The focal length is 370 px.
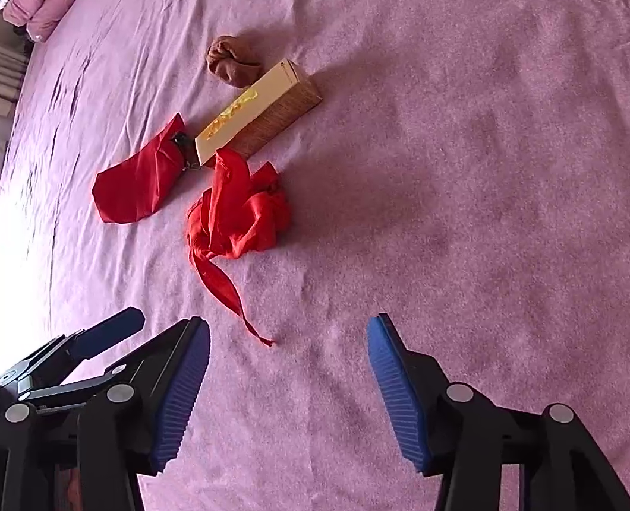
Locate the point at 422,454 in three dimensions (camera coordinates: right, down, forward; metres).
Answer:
(0.025, 0.045, 0.071)

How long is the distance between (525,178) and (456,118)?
67 mm

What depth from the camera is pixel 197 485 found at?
33.9 centimetres

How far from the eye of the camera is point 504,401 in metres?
0.20

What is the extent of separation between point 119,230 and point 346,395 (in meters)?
0.38

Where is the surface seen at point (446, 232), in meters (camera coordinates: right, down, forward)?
(0.090, -0.015, 0.239)

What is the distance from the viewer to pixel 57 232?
0.60 metres

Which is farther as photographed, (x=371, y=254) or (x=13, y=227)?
(x=13, y=227)

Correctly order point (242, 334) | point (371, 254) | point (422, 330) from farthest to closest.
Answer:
1. point (242, 334)
2. point (371, 254)
3. point (422, 330)

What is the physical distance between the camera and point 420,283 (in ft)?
0.80

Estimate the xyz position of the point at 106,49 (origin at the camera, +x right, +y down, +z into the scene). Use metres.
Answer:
(-0.445, -0.441, 0.598)

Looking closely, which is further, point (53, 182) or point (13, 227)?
point (13, 227)

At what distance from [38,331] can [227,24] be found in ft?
2.42

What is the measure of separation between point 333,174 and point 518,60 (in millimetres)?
177

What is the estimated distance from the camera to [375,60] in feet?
0.90

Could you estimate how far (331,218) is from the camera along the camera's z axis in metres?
0.28

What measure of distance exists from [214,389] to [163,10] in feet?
1.92

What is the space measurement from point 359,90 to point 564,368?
260mm

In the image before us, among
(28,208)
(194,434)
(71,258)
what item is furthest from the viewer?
(28,208)

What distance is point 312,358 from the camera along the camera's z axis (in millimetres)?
280

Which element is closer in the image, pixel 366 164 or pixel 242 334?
pixel 366 164

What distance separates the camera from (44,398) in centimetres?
11.9

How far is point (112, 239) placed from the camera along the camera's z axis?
0.47m
